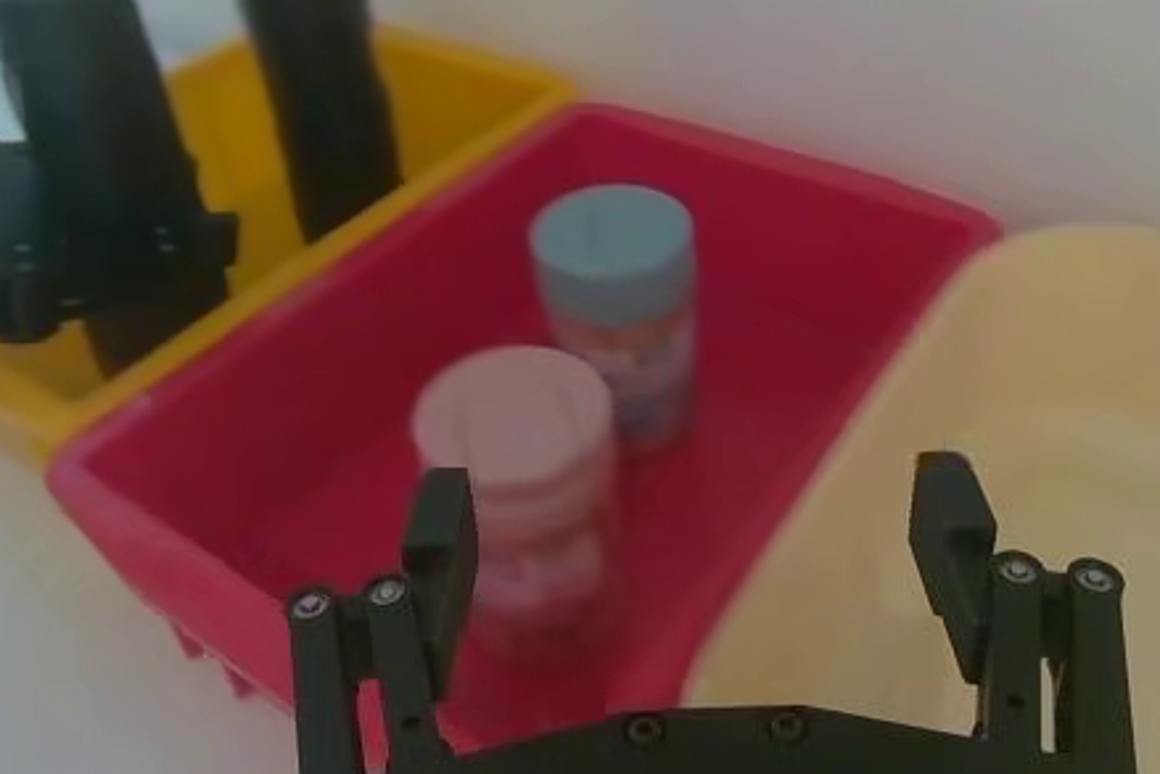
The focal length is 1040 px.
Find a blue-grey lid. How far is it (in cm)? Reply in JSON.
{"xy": [614, 244], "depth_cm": 31.3}
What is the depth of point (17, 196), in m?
0.32
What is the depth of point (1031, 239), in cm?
31.7
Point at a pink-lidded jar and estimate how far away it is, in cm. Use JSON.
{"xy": [521, 416], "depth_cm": 25.7}
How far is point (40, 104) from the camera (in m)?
0.30
